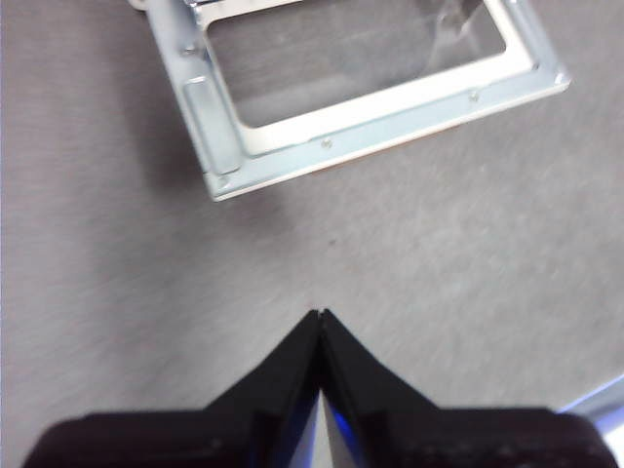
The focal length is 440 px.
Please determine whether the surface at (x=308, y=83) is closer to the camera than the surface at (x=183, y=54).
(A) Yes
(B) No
(B) No
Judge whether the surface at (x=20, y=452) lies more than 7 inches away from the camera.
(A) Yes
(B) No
(A) Yes
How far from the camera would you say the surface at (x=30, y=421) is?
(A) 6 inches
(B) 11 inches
(B) 11 inches
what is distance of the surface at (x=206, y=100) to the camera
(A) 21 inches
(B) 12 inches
(B) 12 inches
